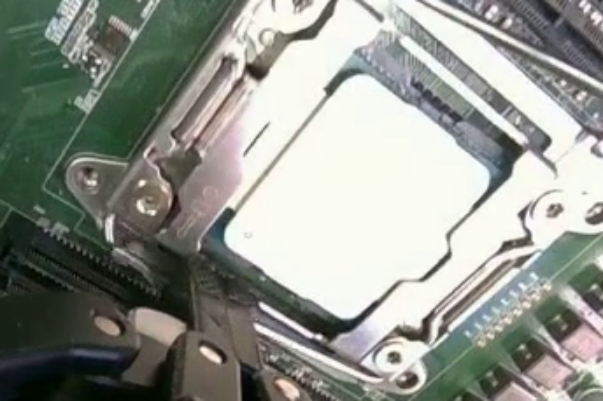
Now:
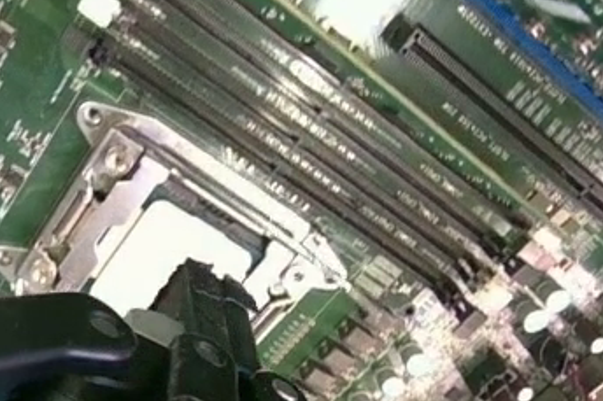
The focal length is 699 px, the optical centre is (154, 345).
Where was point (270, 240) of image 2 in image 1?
[522, 150]
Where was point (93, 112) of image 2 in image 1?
out of view
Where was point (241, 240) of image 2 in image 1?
[473, 150]
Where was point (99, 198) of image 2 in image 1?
[255, 73]
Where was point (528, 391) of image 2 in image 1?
out of view
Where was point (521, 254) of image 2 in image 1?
out of view
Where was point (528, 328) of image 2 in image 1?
out of view
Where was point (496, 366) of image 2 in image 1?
out of view
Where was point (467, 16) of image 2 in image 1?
out of view
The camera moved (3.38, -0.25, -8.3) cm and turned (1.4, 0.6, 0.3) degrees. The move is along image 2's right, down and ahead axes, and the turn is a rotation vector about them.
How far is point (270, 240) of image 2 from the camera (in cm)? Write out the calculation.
Same point in image 1: (522, 150)
Lens distortion: small
Corrected for the turn = (522, 150) rotated by (-1.4, -0.6, -0.3) degrees = (509, 167)
Disparity in x = 509 − 270 = 239 px
Pixels from centre = 509 − 154 = 355 px
Depth = (focal length × move right − pixels from centre × move ahead) / disparity = (699 × 3.38 − 355 × (-8.3)) / 239 = (2362.62 − (-2946.5)) / 239 = 5309.12 / 239 = 22.2 cm
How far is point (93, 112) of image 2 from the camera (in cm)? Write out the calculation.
Same point in image 1: out of view, so can't triangulate
Depth by eye ≈ 20.4 cm
